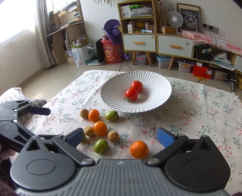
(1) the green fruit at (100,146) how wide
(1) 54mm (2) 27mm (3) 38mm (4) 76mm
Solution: 2
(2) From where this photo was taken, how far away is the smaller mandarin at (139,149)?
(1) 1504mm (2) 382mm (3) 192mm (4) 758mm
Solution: 3
